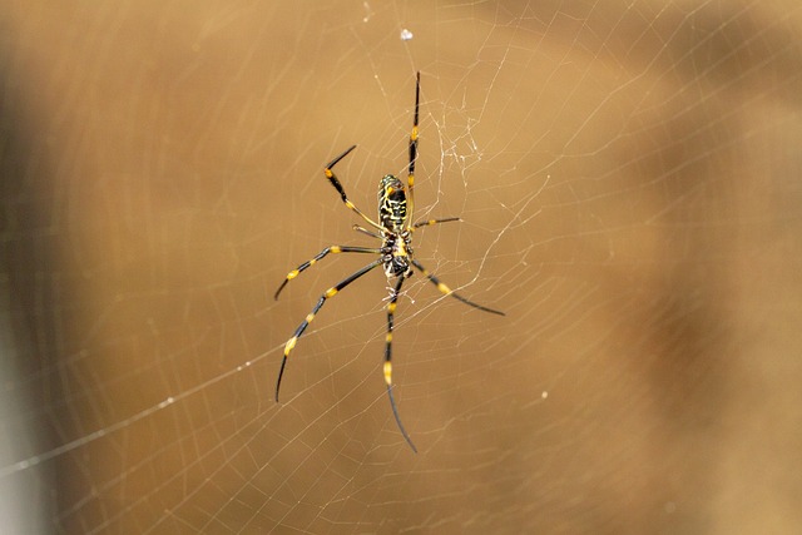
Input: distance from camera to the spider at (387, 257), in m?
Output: 0.240 metres
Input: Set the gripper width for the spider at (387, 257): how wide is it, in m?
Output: 0.059 metres
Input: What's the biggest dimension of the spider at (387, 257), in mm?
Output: 102 millimetres
